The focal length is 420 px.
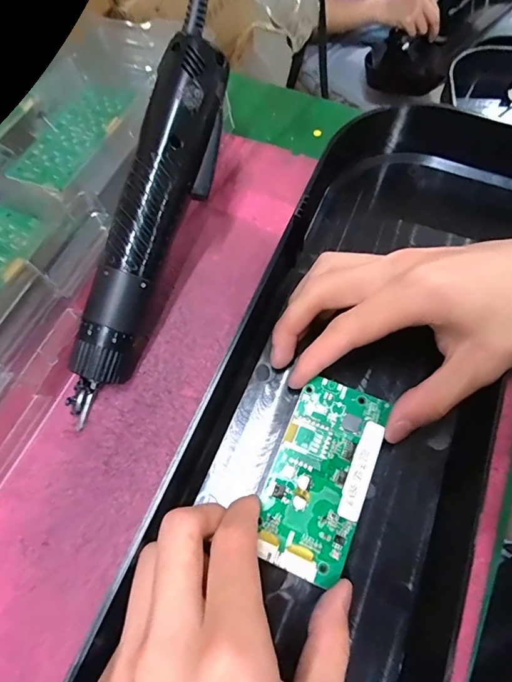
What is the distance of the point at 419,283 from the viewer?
193mm

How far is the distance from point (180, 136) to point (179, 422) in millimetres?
159

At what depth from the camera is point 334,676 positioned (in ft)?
0.52

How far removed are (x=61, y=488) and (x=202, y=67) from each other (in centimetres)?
24.1

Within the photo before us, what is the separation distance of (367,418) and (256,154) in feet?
0.72

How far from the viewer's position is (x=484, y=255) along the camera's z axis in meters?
0.20

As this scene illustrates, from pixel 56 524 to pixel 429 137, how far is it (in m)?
0.34

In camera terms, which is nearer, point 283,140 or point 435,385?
point 435,385

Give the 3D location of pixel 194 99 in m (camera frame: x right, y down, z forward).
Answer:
(-0.033, -0.131, 0.227)

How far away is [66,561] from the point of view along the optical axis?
0.21 meters

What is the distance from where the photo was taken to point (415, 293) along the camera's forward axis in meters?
0.20

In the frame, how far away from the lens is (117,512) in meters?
0.22

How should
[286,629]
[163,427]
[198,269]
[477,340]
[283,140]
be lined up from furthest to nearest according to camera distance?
[283,140] → [198,269] → [163,427] → [477,340] → [286,629]

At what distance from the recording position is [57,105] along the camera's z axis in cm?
28.9

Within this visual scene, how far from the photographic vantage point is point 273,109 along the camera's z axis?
0.35 m

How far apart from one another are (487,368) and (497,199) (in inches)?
6.39

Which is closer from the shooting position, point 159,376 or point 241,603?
point 241,603

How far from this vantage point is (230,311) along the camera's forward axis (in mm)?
271

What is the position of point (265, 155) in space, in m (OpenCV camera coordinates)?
(0.007, -0.143, 0.323)

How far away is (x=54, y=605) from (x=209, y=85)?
0.28m

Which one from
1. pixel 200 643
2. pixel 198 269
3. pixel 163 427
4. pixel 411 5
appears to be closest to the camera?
pixel 200 643

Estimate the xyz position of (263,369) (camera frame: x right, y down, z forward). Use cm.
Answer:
(0.4, 1.7, 24.6)

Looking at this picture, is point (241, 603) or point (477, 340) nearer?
point (241, 603)
